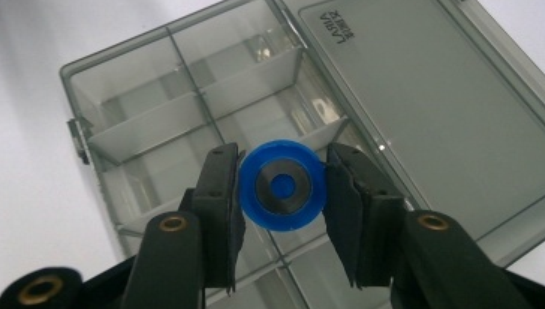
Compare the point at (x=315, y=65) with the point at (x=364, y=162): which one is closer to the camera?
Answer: That's the point at (x=364, y=162).
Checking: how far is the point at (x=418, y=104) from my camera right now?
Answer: I'd say 218 mm.
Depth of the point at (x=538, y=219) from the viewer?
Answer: The depth is 199 mm.
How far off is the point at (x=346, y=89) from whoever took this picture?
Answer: The depth is 218 mm.
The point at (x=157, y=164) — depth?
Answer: The camera is 199 mm from the point at (x=157, y=164).
